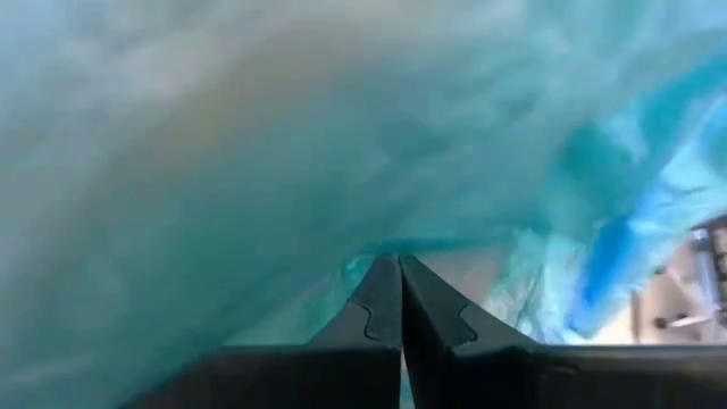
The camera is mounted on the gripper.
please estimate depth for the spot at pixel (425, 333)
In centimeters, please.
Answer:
7.1 cm
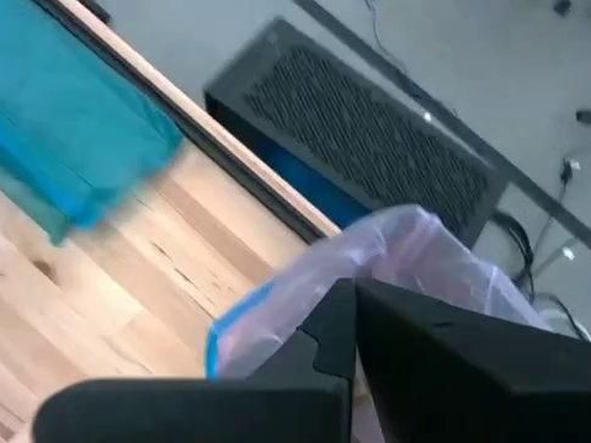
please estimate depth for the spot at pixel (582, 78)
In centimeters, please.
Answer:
172.3 cm
